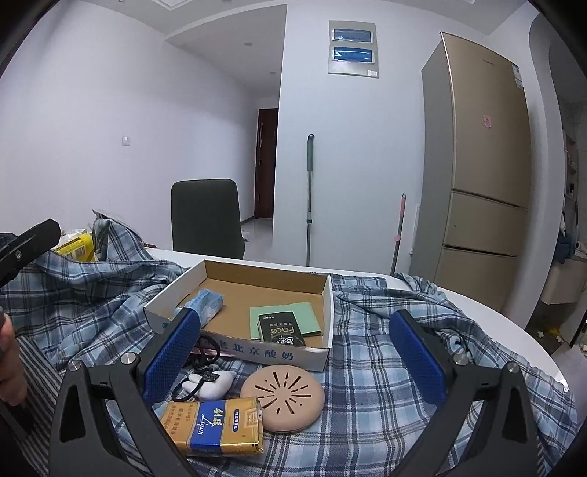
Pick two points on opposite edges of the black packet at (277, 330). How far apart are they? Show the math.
Real size ≈ 4.9 cm
Edge pixels: (260, 332), (299, 328)
Size in the image = √((299 − 260)² + (332 − 328)²) = 39 px
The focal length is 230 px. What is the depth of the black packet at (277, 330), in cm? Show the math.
Depth = focal length × real size ÷ size in the image = 230 × 4.9 ÷ 39 = 28.9 cm
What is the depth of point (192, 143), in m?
2.27
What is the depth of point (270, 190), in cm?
419.9
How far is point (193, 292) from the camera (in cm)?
36.7
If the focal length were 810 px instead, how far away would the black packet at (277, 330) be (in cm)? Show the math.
Depth = focal length × real size ÷ size in the image = 810 × 4.9 ÷ 39 = 101.8 cm
